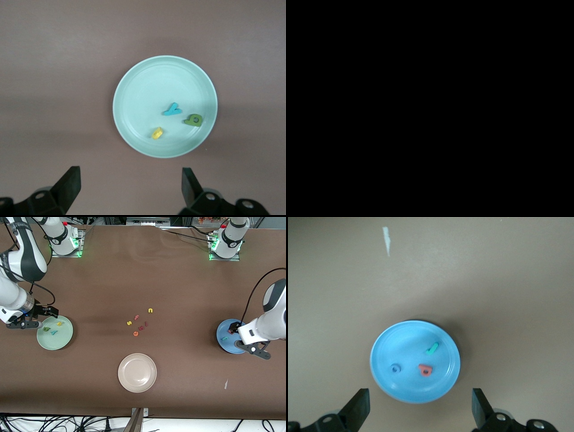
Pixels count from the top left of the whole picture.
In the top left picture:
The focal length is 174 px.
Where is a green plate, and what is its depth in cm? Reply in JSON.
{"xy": [143, 99], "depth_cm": 34.5}
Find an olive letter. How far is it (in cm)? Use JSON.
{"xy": [193, 120], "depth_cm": 34.6}
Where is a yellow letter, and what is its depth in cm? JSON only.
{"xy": [156, 132], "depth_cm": 34.9}
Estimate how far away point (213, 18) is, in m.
0.320
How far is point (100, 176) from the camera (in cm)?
38.9
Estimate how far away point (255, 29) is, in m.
0.322
